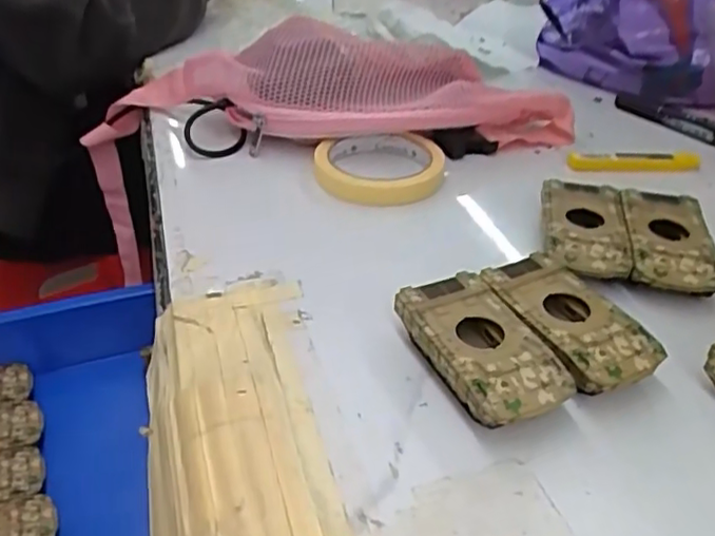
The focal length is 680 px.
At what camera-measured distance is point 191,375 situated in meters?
0.343

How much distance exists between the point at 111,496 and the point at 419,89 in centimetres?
43.1

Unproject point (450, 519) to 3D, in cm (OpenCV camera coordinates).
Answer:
(3.8, 10.4, 28.0)

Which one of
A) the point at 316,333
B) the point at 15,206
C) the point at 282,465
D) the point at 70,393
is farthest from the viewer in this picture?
the point at 15,206

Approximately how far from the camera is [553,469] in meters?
0.304

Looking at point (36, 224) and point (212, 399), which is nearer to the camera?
point (212, 399)

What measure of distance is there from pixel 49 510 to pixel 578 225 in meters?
0.445

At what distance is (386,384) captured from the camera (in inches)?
13.50

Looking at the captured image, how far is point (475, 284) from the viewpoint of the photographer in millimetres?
371

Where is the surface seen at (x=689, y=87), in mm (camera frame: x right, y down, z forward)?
(306, -167, 627)

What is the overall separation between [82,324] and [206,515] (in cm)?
42.9

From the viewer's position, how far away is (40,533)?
511 mm

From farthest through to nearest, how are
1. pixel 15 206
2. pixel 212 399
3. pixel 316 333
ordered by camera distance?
pixel 15 206 → pixel 316 333 → pixel 212 399

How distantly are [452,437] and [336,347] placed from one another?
85 millimetres

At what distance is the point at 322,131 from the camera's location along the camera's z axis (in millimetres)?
530

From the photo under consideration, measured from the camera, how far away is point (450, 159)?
0.533 meters

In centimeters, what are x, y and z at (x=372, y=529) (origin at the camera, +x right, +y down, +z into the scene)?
(0.6, 10.6, 27.7)

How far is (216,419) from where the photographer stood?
31.3 cm

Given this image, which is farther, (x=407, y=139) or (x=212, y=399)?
(x=407, y=139)

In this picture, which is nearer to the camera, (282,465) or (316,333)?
(282,465)

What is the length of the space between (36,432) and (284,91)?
0.358 metres

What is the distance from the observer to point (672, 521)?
0.287 m
